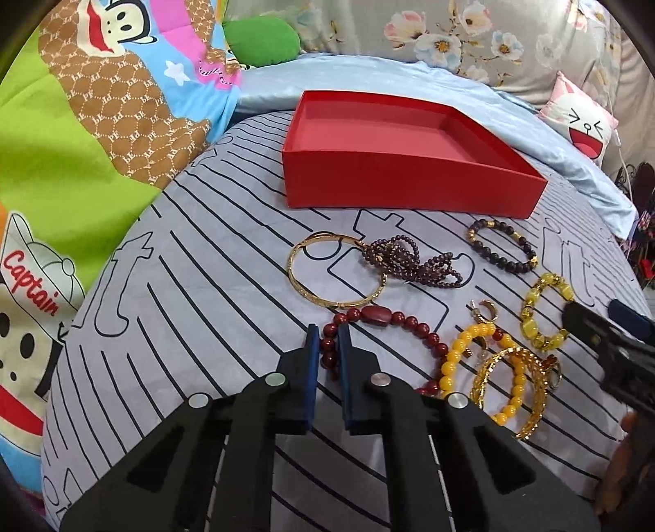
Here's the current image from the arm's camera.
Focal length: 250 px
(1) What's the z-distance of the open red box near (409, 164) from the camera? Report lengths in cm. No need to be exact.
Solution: approximately 16 centimetres
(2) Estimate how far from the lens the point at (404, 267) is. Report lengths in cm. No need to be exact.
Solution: approximately 15 centimetres
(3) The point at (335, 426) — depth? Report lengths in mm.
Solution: approximately 98 millimetres
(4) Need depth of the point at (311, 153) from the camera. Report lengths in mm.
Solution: approximately 154 millimetres
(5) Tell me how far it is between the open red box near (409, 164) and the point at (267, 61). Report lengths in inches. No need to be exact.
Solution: approximately 36 inches
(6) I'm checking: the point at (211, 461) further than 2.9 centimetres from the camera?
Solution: yes
